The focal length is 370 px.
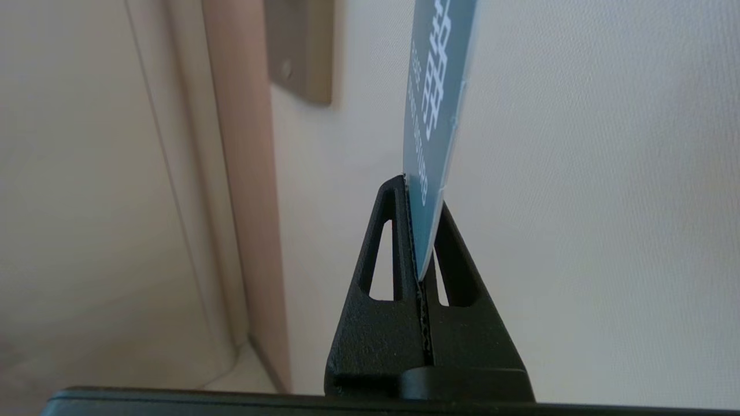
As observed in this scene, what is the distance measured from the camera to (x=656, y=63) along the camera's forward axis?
126 millimetres

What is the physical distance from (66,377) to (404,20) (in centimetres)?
87.4

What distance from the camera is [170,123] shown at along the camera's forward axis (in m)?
0.611

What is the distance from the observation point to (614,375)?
0.578 ft

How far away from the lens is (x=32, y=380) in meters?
0.653

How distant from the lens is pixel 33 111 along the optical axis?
48.7cm

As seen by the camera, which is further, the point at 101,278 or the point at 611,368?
the point at 101,278

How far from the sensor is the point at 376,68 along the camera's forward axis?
24.0 centimetres

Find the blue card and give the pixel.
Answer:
(436, 115)

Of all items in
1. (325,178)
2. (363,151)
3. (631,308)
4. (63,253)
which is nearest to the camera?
(631,308)

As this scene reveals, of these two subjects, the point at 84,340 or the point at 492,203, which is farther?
the point at 84,340

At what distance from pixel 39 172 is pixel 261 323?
1.797ft

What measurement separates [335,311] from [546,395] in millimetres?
254

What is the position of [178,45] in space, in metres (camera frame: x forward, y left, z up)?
(0.601, 0.312, 0.267)

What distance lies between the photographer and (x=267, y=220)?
0.635m

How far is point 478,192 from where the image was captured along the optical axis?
20.5 centimetres

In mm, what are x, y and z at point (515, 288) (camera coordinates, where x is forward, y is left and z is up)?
(207, -81, -44)

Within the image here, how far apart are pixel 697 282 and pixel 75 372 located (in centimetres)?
92.4
